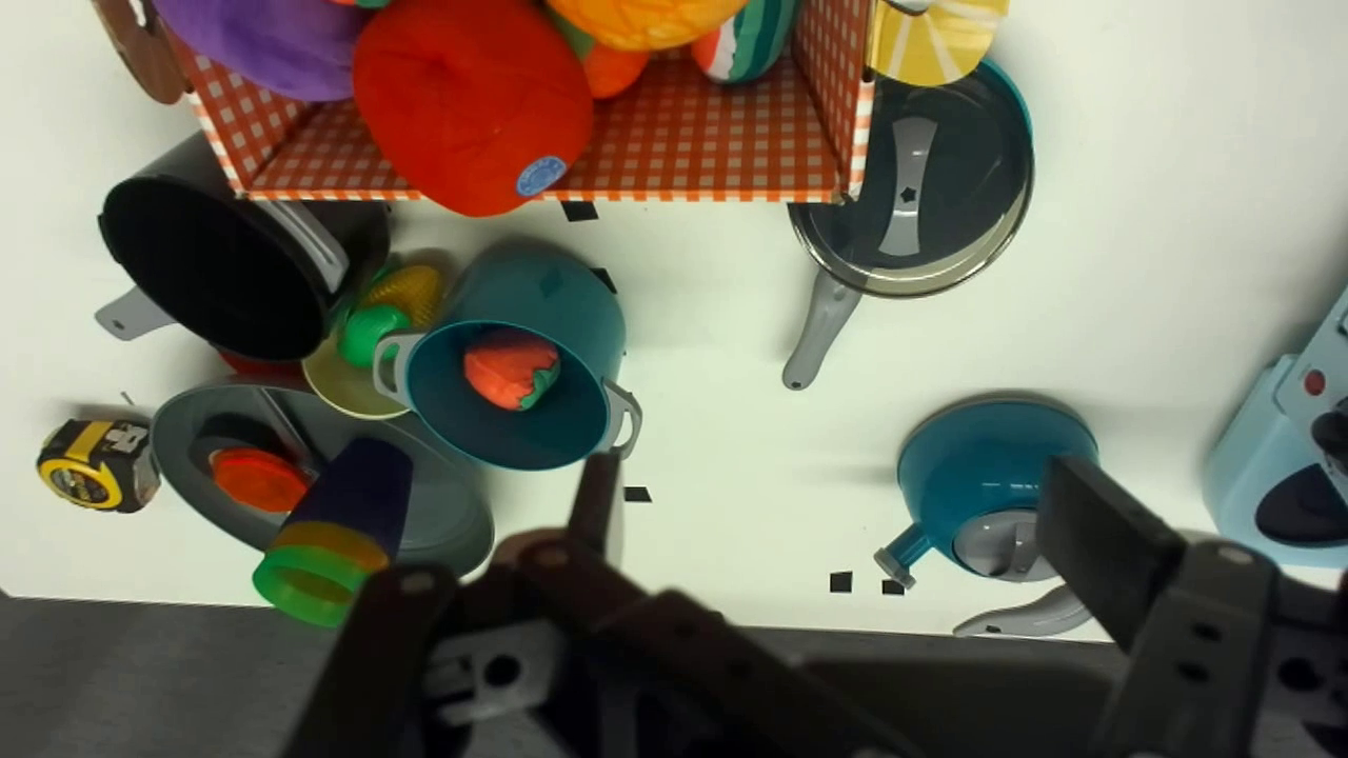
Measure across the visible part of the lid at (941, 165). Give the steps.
True span ≈ 11.8 cm
Edge pixels: (854, 287), (1004, 79)
Apparent span = √((1004 - 854)² + (287 - 79)²) = 256 px
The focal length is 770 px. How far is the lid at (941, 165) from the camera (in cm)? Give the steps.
Distance = focal length · true span / apparent span = 770 · 11.8 / 256 = 35.5 cm
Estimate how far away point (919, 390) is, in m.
0.497
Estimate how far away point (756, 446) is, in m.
0.550
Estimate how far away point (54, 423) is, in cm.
61.9
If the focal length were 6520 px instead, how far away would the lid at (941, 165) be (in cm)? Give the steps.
Distance = focal length · true span / apparent span = 6520 · 11.8 / 256 = 300.5 cm
